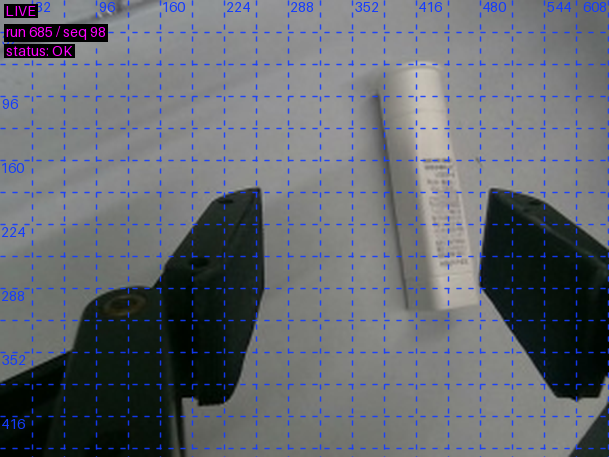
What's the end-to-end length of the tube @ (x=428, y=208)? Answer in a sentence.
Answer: The longest side of the tube @ (x=428, y=208) is approximately 3.8in.
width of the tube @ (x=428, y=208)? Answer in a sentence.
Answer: The estimated width of the tube @ (x=428, y=208) is 1.0in.
